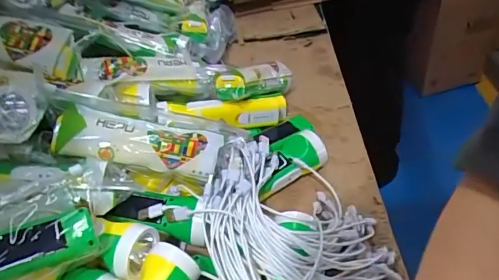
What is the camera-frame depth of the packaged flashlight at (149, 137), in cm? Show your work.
Edges: (50, 97), (247, 135)
True size parallel to the image plane ≈ 22.2 cm
Size in pixels = √((247 − 50)² + (135 − 97)²) = 201 px
Focal length ≈ 440 px
Depth = focal length × true size / size in pixels = 440 × 22.2 / 201 = 48.6 cm
